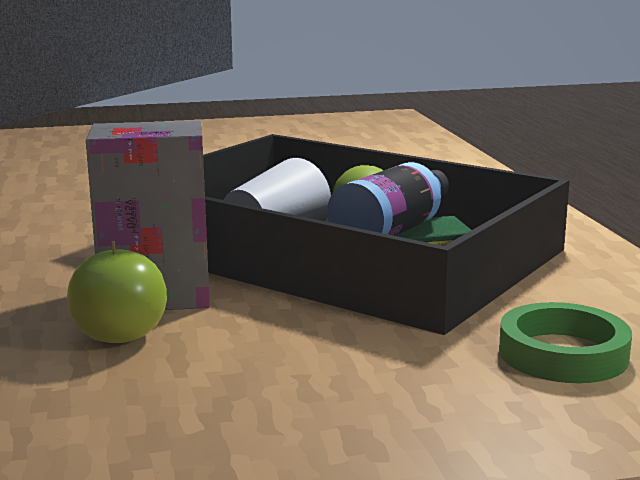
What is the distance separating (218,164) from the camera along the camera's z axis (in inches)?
44.13

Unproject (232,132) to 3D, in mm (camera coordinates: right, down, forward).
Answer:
(-138, -170, 1559)

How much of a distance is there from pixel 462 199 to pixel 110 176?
0.407 meters

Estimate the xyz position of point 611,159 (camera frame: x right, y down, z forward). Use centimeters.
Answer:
(121.5, -33.5, 411.1)

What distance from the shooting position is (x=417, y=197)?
0.932m

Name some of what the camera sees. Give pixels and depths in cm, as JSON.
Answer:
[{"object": "bottle", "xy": [389, 199], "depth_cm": 89.5}, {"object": "box", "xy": [153, 201], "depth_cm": 84.2}]

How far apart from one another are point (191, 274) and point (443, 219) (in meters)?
0.280

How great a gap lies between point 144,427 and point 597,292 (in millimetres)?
450

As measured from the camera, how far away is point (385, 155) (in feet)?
3.642

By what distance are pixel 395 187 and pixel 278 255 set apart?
0.125m

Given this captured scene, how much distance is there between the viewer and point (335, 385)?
737 mm

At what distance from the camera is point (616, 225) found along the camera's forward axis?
326.7 cm

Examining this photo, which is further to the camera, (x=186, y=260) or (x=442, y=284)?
(x=186, y=260)

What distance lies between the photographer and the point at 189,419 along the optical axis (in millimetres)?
689

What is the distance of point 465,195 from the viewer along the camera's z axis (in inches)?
41.90

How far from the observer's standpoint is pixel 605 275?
95.2 centimetres

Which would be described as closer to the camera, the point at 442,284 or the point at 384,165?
the point at 442,284

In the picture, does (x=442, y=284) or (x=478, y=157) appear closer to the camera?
(x=442, y=284)
